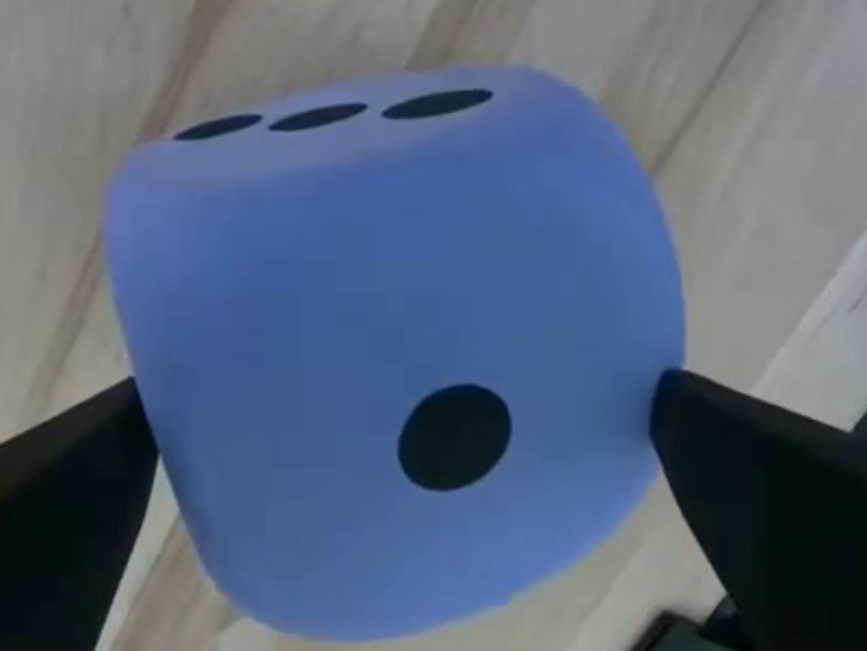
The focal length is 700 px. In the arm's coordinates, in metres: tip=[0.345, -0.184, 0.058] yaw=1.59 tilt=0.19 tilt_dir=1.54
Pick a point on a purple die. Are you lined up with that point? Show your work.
Purple die: at (390, 344)
Where the gripper would land: (405, 397)
Error right in the picture ≈ -0.006 m
Error up in the picture ≈ 0.017 m
Picture right, in the arm's axes = (cos(yaw), sin(yaw)) = (cos(1.59), sin(1.59)) = (-0.019, 1.000)
Picture up, in the arm's axes = (-sin(yaw), cos(yaw)) = (-1.000, -0.019)
Move = error right · picture right + error up · picture up = -0.006 · (-0.019, 1.000) + 0.017 · (-1.000, -0.019) = (-0.017, -0.006) m
New position = tip + move = (0.345, -0.184) + (-0.017, -0.006) = (0.328, -0.190) m
Distance to move = √((-0.017)² + (-0.006)²) = 0.018 m
Lined up (within 0.02 m)? 0.018 < 0.02, so yes
